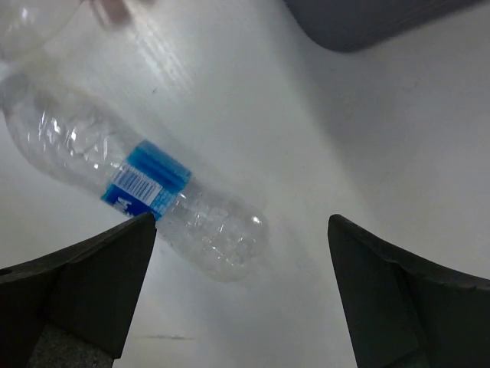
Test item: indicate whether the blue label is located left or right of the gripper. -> left
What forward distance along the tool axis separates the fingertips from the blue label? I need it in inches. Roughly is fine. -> 2
